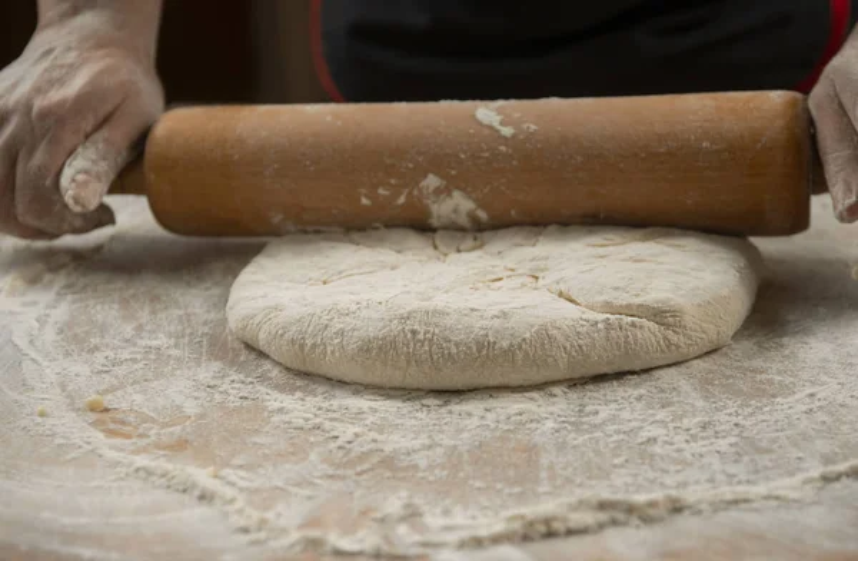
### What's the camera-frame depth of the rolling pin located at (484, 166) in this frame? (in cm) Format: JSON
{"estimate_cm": 64}

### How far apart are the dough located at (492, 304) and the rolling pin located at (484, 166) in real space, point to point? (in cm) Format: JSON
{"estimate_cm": 10}

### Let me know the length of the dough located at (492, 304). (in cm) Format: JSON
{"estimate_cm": 22}

